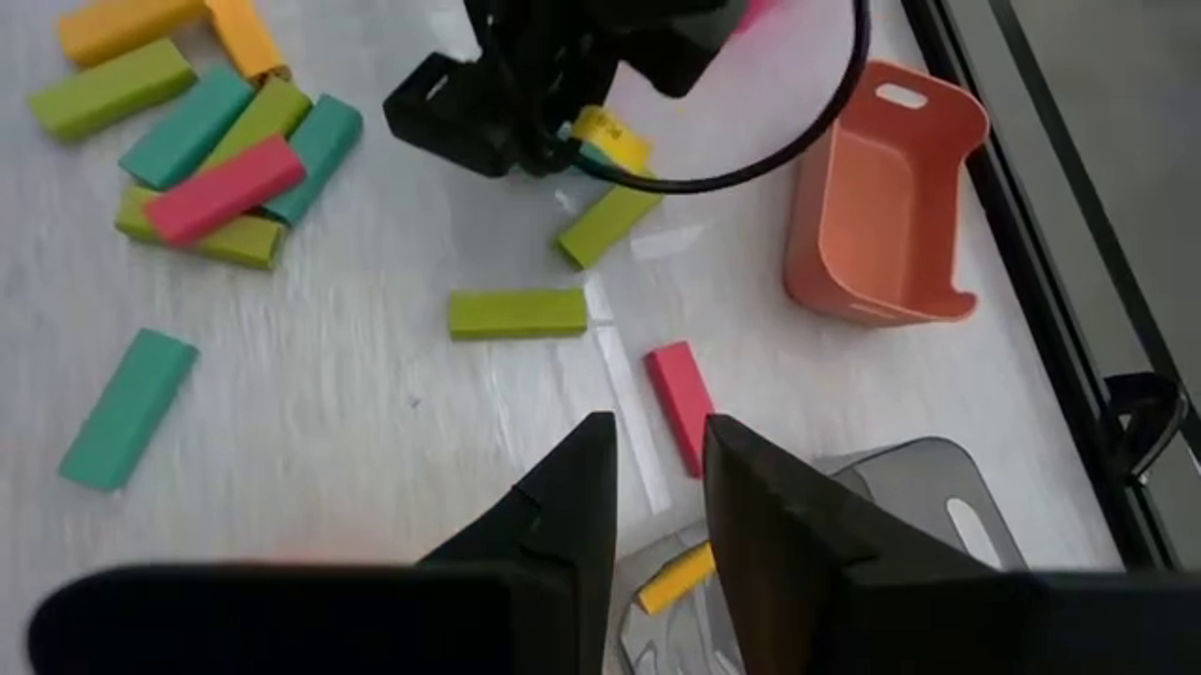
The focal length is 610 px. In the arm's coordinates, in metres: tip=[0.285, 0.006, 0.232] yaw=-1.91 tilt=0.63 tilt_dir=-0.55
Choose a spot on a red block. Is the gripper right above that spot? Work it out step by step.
Red block: pixel (680, 398)
Spot straight below the gripper: (556, 478)
Offset right in the picture ≈ 0.069 m
Offset up in the picture ≈ 0.045 m
Picture right, in the arm's axes = (cos(yaw), sin(yaw)) = (cos(-1.91), sin(-1.91)) = (-0.333, -0.943)
Picture up, in the arm's axes = (-sin(yaw), cos(yaw)) = (0.943, -0.333)
Move = offset right × picture right + offset up × picture up = 0.069 × (-0.333, -0.943) + 0.045 × (0.943, -0.333) = (0.019, -0.080) m
Target = tip + move = (0.285, 0.006) + (0.019, -0.080) = (0.304, -0.074) m
Distance to move = √(0.019² + (-0.080)²) = 0.082 m
Lined up (within 0.02 m)? 0.082 ≥ 0.02, so no
